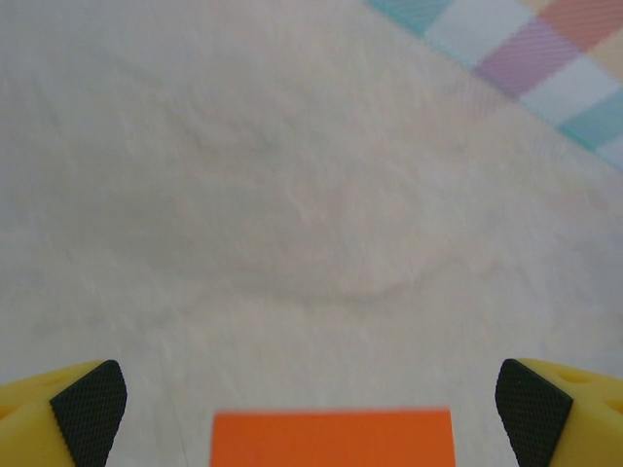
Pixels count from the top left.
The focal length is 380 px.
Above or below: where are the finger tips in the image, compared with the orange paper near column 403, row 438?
In the image, the finger tips are above the orange paper near column 403, row 438.

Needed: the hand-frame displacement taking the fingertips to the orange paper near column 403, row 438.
Approximately 2.8 in right, 7.2 in down and 4.5 in forward.

